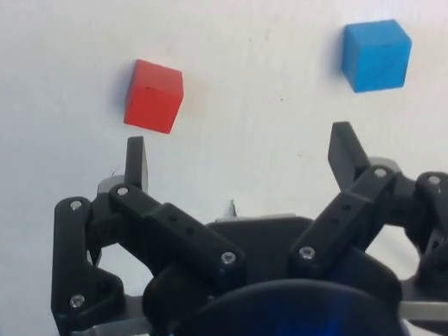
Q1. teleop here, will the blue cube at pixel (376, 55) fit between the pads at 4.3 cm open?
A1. No.

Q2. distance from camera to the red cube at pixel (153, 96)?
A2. 52.0 cm.

